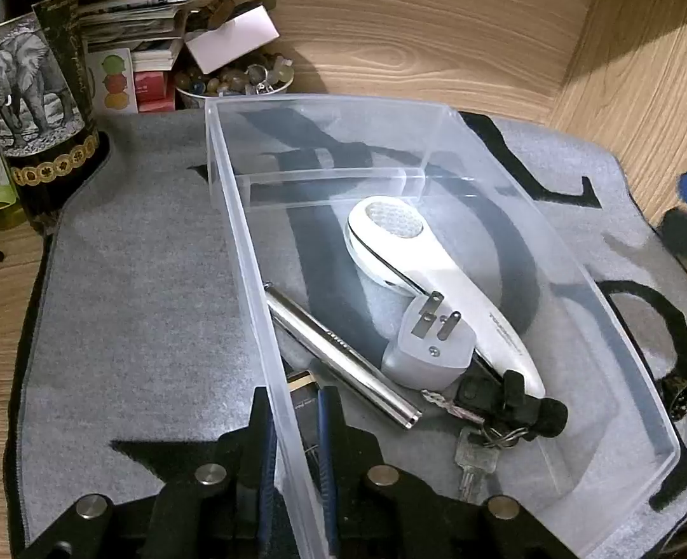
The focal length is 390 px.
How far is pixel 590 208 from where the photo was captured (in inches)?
14.35

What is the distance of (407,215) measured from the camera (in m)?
0.219

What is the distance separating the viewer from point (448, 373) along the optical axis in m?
0.171

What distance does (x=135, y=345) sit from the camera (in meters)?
0.175

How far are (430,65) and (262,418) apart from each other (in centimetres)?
45.6

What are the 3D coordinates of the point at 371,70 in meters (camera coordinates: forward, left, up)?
(0.405, -0.037, 0.240)

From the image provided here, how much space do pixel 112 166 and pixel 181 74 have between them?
111 millimetres

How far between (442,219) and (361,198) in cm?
6.3

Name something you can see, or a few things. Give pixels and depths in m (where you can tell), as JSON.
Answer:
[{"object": "grey mat", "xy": [135, 297], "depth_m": 0.192}, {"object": "clear plastic bin", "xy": [428, 196]}, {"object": "silver pen-shaped tube", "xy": [339, 361], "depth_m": 0.178}, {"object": "dark wine bottle", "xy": [27, 56], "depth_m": 0.127}, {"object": "wooden counter", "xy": [428, 5], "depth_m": 0.354}, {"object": "grey plug adapter", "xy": [434, 348], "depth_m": 0.173}]

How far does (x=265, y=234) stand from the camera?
238 millimetres

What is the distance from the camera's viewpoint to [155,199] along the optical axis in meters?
0.239

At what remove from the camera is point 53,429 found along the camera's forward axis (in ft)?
0.450

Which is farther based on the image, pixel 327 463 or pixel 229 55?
pixel 229 55

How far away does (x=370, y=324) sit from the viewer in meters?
0.212

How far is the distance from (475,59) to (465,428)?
442mm

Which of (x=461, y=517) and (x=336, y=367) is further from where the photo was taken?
(x=336, y=367)

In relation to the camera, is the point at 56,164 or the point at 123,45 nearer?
the point at 56,164

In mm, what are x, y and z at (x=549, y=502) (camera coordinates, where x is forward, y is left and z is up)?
(163, -114, -115)
